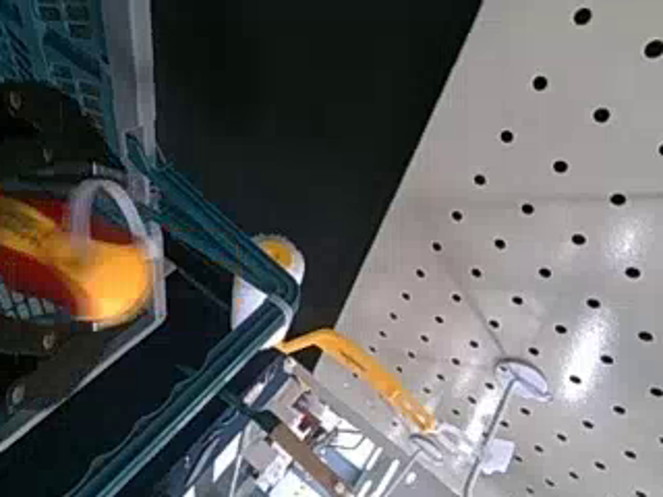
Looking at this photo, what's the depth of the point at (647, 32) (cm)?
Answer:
17.3 centimeters.
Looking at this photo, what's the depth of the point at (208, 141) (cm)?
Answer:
39.6 centimeters.
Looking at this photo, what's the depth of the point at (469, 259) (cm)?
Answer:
28.0 centimeters.
